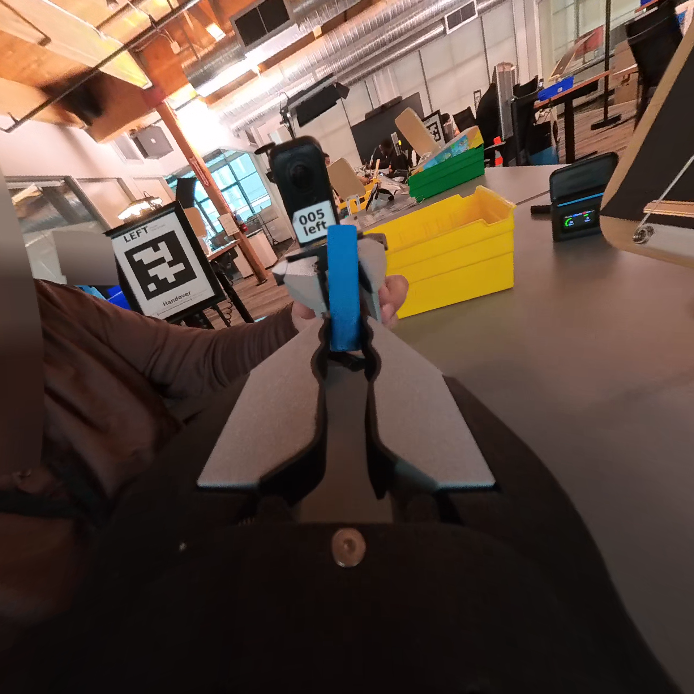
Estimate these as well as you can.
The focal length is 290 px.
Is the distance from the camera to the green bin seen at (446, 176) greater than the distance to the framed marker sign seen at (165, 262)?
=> yes
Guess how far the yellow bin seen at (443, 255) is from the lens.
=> 36.6 cm
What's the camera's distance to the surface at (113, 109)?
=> 421.5 cm
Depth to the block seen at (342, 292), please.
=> 13.7 cm
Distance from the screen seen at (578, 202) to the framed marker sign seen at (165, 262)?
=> 92.5 cm
